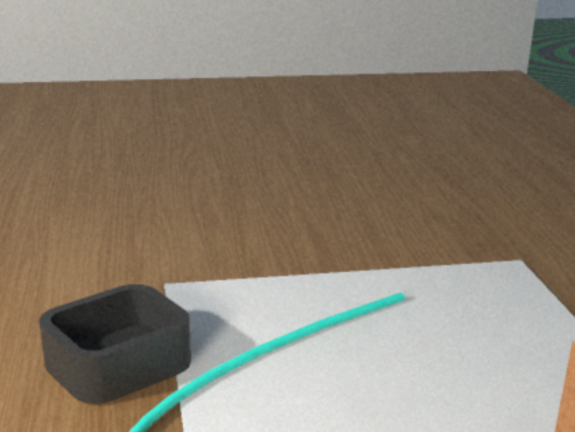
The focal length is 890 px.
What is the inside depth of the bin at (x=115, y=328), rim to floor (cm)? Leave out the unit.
2.7
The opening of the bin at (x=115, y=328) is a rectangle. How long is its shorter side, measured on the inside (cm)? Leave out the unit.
5.8
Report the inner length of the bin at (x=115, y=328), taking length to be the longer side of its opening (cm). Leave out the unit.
7.0
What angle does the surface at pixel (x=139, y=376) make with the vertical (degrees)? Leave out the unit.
0
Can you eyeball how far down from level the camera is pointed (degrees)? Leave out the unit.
23
